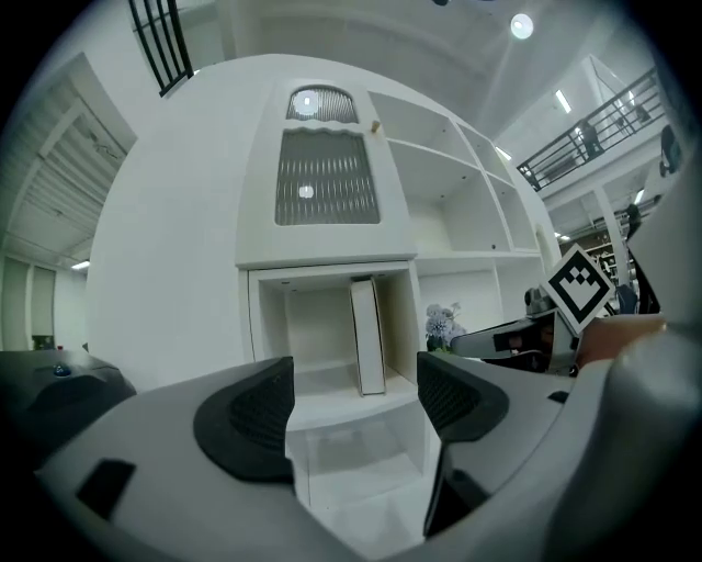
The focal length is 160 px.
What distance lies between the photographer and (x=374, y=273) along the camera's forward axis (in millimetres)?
290

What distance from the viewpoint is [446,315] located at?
0.375 metres

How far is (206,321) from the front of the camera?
36.0 centimetres

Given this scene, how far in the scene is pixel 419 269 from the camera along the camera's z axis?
0.402m

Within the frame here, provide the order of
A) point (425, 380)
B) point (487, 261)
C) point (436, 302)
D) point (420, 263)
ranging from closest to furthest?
point (425, 380) < point (420, 263) < point (487, 261) < point (436, 302)

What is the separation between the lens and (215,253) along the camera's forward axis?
0.393m

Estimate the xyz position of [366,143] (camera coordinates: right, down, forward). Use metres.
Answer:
(0.031, -0.300, 0.307)

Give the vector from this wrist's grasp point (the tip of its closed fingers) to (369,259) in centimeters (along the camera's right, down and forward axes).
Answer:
(1.9, -8.4, 15.7)

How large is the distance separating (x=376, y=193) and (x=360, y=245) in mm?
113

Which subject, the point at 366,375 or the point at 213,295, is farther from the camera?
the point at 213,295

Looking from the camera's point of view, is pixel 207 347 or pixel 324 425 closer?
pixel 324 425

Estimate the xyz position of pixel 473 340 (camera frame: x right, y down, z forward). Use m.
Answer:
(0.145, 0.075, 0.167)

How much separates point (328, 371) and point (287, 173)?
474 millimetres

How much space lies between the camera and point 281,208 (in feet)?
0.811

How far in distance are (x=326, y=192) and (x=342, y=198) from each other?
0.031 meters

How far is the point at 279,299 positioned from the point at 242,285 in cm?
14.6

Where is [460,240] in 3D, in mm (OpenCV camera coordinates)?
(430, -151, 587)

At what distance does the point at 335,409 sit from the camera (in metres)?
0.238

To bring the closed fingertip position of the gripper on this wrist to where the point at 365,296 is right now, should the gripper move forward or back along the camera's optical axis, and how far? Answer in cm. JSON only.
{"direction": "forward", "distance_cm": 18.0}

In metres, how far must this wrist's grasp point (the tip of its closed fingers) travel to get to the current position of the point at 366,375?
0.201

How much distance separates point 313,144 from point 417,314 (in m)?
0.396

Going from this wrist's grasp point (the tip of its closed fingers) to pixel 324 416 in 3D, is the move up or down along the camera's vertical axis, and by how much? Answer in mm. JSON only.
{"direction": "down", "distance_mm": 174}

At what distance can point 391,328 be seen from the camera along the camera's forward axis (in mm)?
357

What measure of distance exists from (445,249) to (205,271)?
84.0 cm

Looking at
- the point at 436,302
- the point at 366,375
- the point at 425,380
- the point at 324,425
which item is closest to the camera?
the point at 425,380

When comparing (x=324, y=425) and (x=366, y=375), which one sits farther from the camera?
(x=366, y=375)

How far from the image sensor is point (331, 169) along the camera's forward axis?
28.1cm
